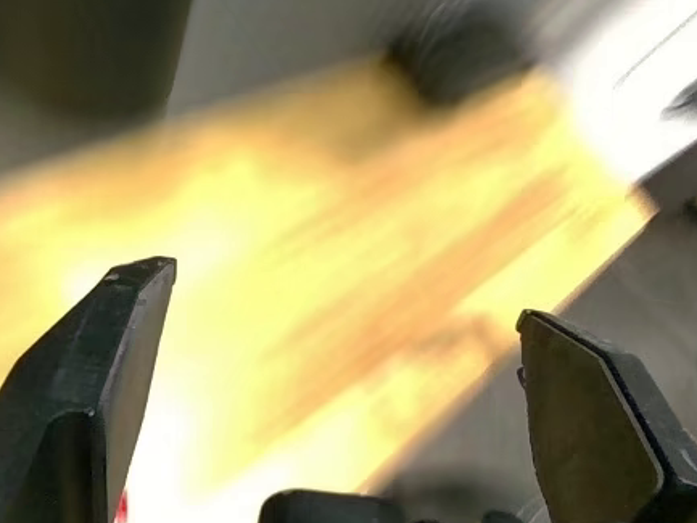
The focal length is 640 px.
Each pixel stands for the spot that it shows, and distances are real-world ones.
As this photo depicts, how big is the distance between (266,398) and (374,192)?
0.215 m

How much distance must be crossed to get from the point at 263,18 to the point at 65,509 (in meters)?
0.375

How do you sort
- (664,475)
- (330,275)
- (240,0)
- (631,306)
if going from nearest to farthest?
(664,475)
(240,0)
(330,275)
(631,306)

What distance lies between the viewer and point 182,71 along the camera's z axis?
39.7cm

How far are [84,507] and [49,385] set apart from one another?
1.9 cm

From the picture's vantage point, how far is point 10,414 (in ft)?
0.256

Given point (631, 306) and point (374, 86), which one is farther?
point (631, 306)

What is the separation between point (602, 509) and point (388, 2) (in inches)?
19.49

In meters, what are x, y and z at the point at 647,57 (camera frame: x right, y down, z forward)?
(0.440, -0.301, 0.970)

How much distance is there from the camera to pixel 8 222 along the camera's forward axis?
0.402m

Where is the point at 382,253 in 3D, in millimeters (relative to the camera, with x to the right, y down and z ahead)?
(26, -6, 522)

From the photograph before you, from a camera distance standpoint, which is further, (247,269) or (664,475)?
(247,269)

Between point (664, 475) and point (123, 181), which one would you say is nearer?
point (664, 475)

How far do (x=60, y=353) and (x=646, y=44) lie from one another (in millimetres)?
1039

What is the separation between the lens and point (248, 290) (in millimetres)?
457

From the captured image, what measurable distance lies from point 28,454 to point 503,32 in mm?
705

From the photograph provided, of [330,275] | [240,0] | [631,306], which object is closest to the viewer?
[240,0]

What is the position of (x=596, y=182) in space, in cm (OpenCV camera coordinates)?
(25.9, -8.3, 68.8)

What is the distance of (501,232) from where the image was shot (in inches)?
23.21

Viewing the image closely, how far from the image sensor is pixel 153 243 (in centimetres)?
44.4

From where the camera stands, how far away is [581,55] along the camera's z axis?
1000 mm

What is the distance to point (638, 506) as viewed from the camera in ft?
0.281

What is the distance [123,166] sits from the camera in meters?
0.458
